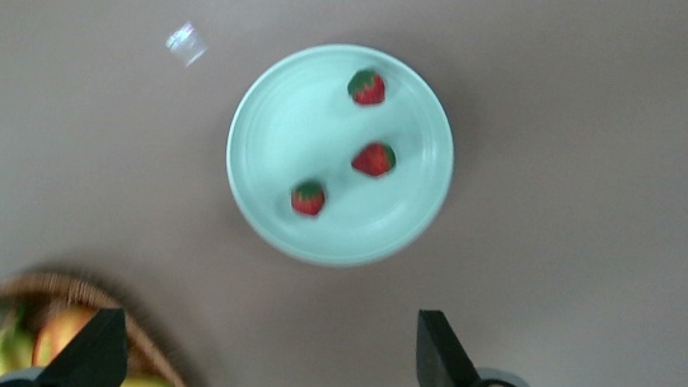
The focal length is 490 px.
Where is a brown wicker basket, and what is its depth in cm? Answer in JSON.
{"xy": [47, 293], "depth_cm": 47.2}
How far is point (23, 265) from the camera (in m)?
0.489
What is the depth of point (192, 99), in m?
0.447
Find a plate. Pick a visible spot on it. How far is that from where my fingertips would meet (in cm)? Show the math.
Where the fingertips would meet: at (273, 320), depth ≈ 16.4 cm
Plate: at (298, 129), depth ≈ 44.8 cm
Ahead = object depth - fingertip depth = 44.8 - 16.4 = 28.4 cm
Right of the fingertips ≈ 0.5 cm
Down from the fingertips ≈ -6.7 cm
Straight-line distance = √(ahead² + right² + down²) = √(28.4² + 0.5² + (-6.7)²) = 29.2 cm
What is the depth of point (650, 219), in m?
0.460
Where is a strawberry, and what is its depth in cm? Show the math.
Location: (366, 87)
Edge pixels: (347, 87), (384, 87)
Size in pixels = 384 - 347 = 37 px
Physical size ≈ 3.1 cm
Distance from the camera = focal length · physical size / size in pixels = 490 · 3.1 / 37 = 41.1 cm
